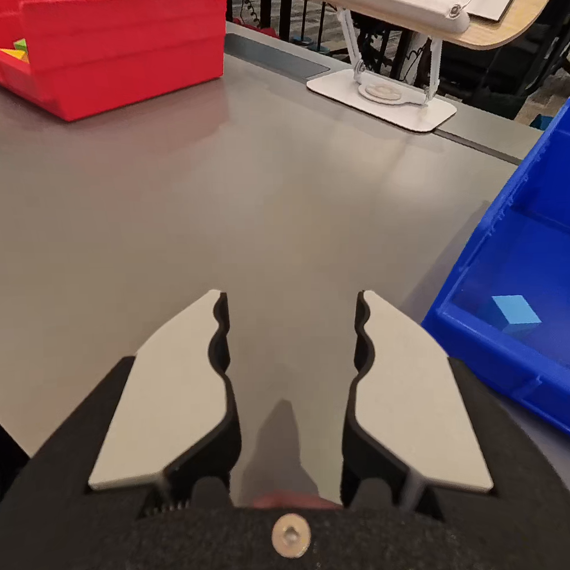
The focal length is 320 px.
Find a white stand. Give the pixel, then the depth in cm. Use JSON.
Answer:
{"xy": [383, 98], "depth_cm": 54.0}

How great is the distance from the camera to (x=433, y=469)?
58mm

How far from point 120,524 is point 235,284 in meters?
0.200

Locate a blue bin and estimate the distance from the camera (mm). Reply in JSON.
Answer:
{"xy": [496, 352], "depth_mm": 166}

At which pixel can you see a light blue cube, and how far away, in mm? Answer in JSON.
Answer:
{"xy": [513, 314], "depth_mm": 213}

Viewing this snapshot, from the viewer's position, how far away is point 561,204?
34.0 centimetres

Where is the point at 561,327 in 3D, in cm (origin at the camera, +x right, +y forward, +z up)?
(22.3, 24.3, -3.6)

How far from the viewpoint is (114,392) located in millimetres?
77

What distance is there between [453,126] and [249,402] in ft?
1.782

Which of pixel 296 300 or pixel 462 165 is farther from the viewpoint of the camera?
pixel 462 165

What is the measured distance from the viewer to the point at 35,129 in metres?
0.375

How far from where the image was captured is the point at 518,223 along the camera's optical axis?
340 mm

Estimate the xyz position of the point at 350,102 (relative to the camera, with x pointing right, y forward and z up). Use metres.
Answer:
(0.105, 0.529, 0.281)

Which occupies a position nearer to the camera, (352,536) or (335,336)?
(352,536)

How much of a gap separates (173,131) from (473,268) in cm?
36.9

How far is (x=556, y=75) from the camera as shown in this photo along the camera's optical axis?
3.654 m

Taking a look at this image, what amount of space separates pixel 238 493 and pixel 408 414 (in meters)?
0.121

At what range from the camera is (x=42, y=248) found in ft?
0.832

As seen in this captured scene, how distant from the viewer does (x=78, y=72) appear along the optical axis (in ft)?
1.229

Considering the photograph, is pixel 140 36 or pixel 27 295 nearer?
pixel 27 295
